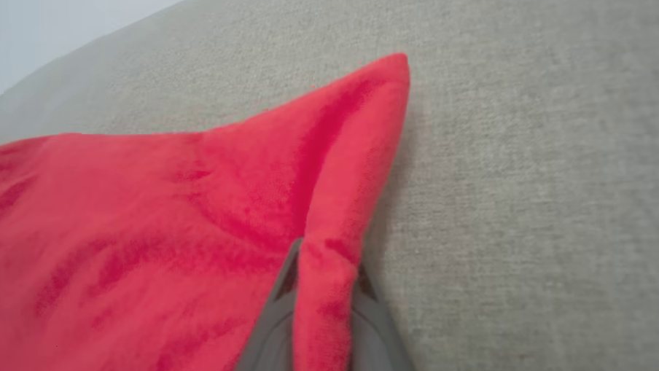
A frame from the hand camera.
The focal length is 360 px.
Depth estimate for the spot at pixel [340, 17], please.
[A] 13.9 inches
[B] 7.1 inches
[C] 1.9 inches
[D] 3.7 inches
B

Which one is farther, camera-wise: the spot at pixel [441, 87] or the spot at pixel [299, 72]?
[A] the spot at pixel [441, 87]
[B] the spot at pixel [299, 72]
B

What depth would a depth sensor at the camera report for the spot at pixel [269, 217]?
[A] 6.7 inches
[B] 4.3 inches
B

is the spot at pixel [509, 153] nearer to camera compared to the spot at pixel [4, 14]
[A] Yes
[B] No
A

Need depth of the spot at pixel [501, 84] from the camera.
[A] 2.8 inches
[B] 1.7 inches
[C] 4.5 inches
C

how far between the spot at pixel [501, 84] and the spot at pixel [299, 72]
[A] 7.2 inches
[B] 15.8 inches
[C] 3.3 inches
C

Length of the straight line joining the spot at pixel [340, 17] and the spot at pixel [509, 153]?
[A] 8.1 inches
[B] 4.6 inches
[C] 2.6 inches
B

